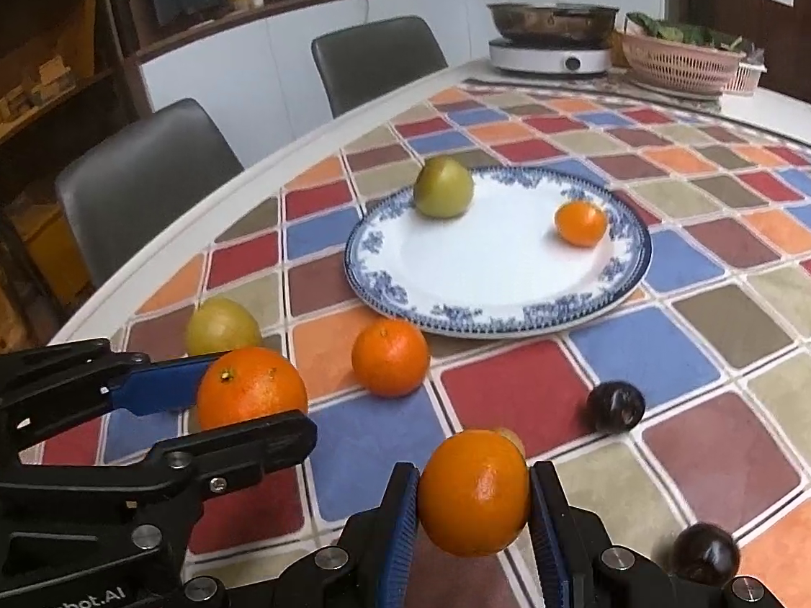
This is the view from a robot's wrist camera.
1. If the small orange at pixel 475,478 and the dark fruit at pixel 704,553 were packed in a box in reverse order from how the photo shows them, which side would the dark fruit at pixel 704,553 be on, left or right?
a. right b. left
b
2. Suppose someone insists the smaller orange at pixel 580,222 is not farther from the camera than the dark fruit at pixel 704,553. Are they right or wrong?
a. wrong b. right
a
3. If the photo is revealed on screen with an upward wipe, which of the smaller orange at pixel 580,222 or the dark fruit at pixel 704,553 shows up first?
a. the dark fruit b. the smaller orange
a
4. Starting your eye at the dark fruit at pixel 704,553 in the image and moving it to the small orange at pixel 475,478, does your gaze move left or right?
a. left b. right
a
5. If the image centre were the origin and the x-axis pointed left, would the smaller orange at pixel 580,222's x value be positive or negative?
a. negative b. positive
a
